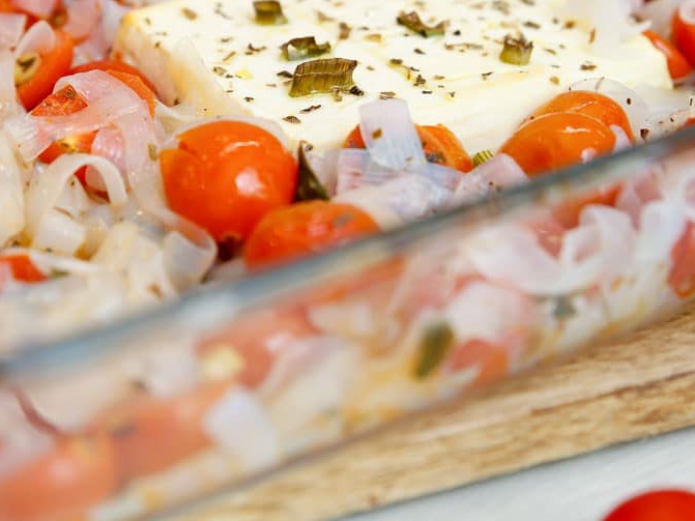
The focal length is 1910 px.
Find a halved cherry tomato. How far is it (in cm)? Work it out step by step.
Position in the image: (227, 177)
Edges: (164, 177), (296, 177)
Apparent size = 296 − 164 = 132 px
Physical size ≈ 2.5 cm
Distance from the camera = focal length × physical size ÷ apparent size = 1910 × 2.5 ÷ 132 = 36.2 cm
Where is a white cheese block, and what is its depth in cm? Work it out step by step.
Position in the image: (388, 52)
Edges: (116, 48), (654, 48)
Apparent size = 654 − 116 = 538 px
Physical size ≈ 11.8 cm
Distance from the camera = focal length × physical size ÷ apparent size = 1910 × 11.8 ÷ 538 = 41.9 cm
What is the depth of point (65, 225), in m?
0.37
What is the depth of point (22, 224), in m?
0.37
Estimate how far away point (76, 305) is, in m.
0.32
